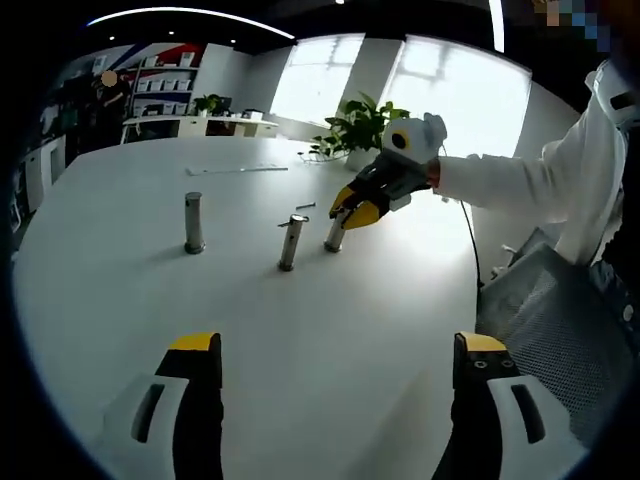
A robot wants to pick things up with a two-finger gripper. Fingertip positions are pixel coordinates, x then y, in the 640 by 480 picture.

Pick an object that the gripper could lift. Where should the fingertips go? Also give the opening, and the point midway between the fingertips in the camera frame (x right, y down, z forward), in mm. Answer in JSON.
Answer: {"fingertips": [[283, 229], [302, 258]], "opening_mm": 51, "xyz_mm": [-43, -2, 218]}

